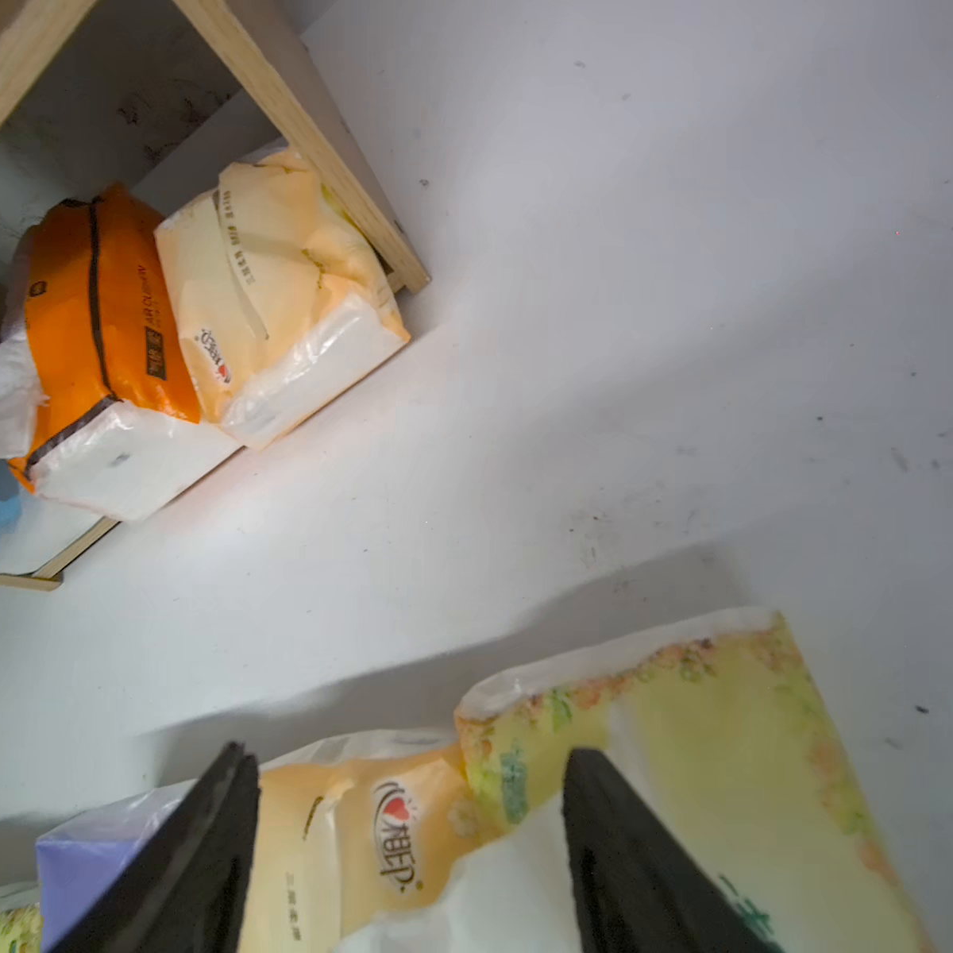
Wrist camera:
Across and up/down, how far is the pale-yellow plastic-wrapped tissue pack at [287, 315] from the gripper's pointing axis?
Move the gripper 0.048m left and 0.043m up.
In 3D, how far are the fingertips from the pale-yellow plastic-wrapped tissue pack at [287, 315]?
0.177m away.
